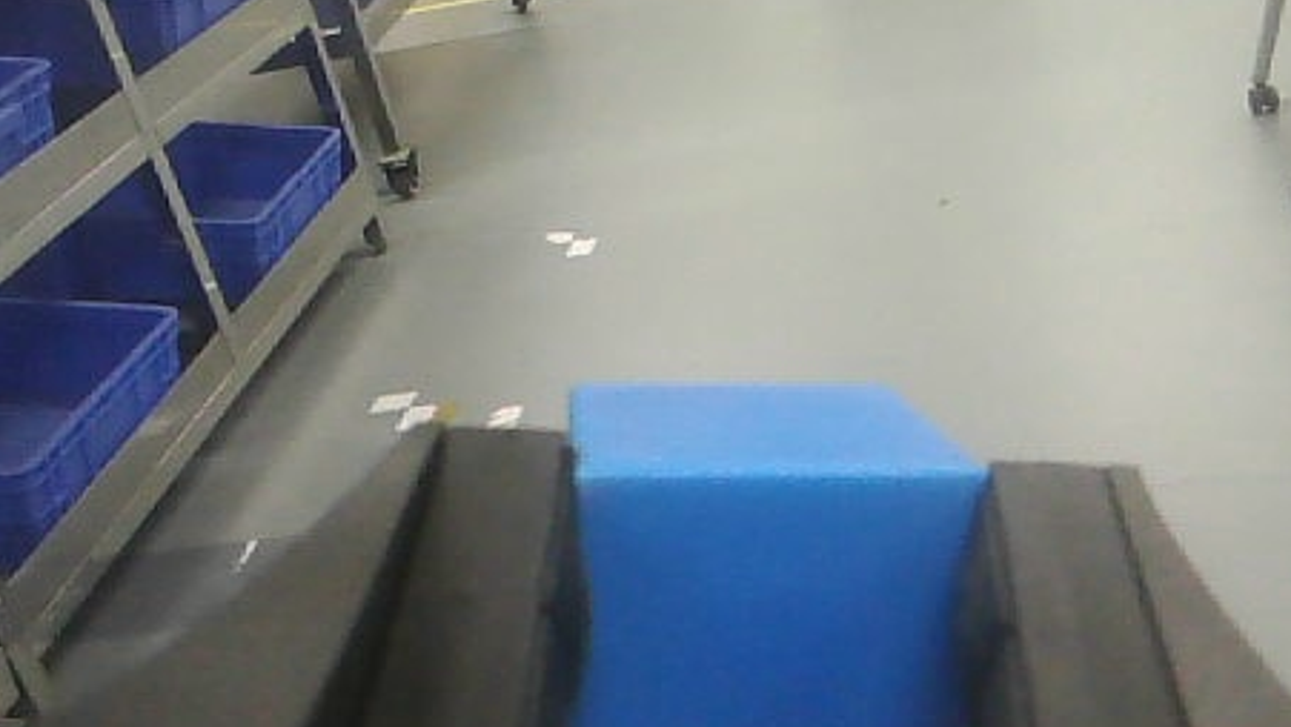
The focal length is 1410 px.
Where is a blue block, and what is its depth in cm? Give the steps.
Location: (771, 716)
Edge pixels: (595, 630), (953, 636)
Span in the image = √((953 − 595)² + (636 − 630)²) = 358 px
Real span ≈ 2.7 cm
Distance from the camera = focal length × real span / span in the image = 1410 × 2.7 / 358 = 10.6 cm
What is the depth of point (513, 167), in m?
2.872
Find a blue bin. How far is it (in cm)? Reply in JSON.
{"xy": [27, 396], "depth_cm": 208.7}
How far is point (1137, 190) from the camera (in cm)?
226.6
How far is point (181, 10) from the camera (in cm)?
213.9
